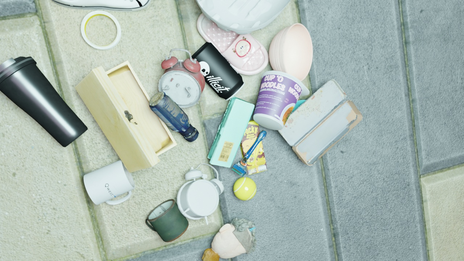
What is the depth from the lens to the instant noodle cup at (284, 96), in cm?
87.9
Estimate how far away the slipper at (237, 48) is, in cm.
88.8
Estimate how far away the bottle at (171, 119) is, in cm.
85.1
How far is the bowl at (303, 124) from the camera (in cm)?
95.6
